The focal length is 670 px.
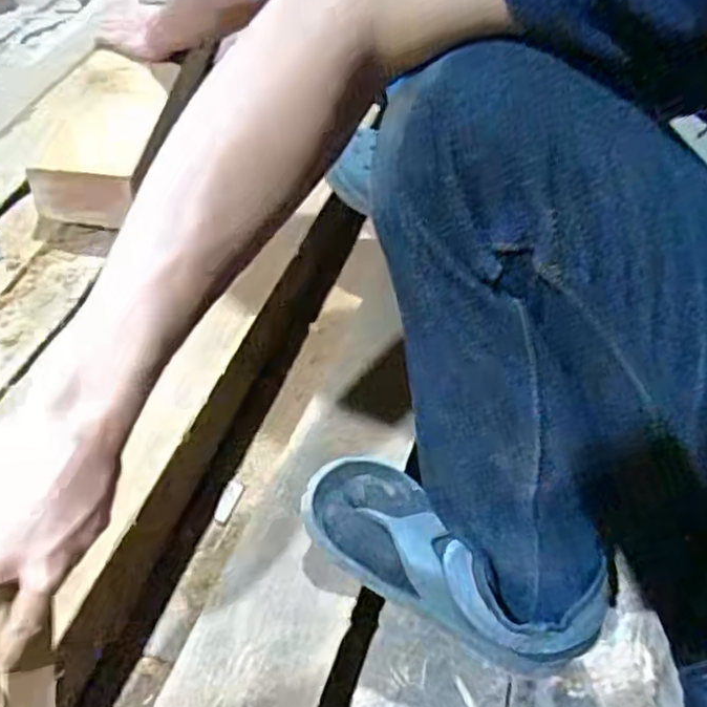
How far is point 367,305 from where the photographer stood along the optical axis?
90.0 centimetres

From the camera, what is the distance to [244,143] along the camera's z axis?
0.332 m

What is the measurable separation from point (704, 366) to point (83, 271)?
2.094 ft

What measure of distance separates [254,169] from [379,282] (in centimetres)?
57.2

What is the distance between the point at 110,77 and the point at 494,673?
83.8 cm

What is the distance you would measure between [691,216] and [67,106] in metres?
0.801

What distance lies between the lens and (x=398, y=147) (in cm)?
32.6

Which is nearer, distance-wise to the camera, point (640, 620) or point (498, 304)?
point (498, 304)

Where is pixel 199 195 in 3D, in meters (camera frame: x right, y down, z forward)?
(-0.077, -0.077, 0.337)

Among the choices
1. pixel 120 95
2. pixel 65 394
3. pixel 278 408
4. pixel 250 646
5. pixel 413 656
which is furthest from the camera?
pixel 120 95

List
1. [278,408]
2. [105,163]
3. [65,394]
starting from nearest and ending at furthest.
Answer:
[65,394] < [278,408] < [105,163]

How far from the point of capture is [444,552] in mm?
548

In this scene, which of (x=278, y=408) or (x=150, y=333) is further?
(x=278, y=408)

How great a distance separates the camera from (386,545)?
1.822 ft

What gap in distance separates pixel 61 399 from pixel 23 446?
31 millimetres

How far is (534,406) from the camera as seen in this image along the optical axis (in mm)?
375

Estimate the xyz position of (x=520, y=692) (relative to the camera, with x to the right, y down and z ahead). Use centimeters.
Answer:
(15.0, 30.7, 58.9)

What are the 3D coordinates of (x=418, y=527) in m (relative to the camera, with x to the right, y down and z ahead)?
(0.054, 0.151, 0.568)

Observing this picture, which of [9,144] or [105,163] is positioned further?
[105,163]

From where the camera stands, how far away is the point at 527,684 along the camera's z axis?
0.593 metres

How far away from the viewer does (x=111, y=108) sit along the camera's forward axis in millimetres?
904

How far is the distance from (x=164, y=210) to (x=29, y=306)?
42.6cm

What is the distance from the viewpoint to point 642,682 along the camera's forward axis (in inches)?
24.09
